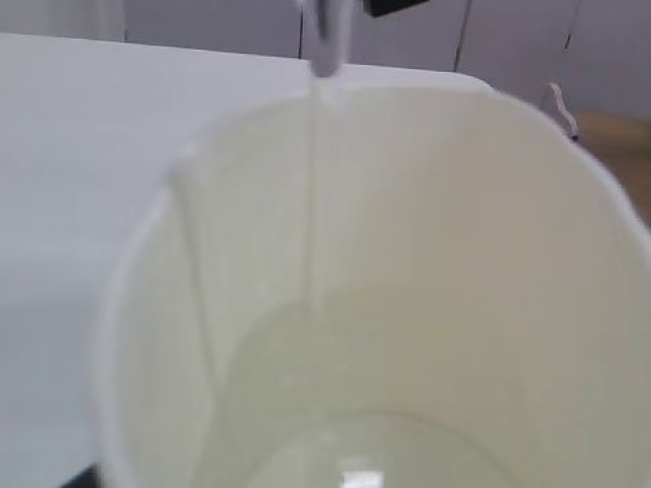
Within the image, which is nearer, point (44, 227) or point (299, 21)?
point (44, 227)

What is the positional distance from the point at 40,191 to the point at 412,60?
4.811 ft

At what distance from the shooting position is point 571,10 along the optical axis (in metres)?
1.742

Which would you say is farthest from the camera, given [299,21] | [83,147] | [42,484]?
[299,21]

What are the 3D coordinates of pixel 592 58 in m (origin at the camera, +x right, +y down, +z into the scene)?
(0.740, -0.514, 1.851)

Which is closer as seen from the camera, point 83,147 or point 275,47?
point 83,147

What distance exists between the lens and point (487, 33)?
68.43 inches

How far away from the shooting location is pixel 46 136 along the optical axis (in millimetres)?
385

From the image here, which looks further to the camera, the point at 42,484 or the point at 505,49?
the point at 505,49

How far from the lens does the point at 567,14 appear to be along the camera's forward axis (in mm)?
1746

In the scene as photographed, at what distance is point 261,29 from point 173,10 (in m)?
0.194

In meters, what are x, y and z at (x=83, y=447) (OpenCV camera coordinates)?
(-0.077, 0.065, 0.225)

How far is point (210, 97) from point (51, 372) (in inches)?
9.37

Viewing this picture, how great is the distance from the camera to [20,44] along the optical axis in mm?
482

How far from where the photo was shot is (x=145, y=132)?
1.306ft

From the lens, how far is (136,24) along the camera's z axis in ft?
4.953

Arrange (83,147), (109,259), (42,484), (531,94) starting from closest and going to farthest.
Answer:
(42,484)
(109,259)
(83,147)
(531,94)

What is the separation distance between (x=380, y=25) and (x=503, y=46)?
379 millimetres

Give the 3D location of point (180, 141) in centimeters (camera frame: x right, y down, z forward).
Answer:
(-8.2, -5.8, 39.2)

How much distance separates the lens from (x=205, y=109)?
0.426 meters

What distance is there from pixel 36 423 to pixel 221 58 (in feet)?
1.072

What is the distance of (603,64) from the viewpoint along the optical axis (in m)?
1.869

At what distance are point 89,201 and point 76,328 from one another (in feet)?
0.295
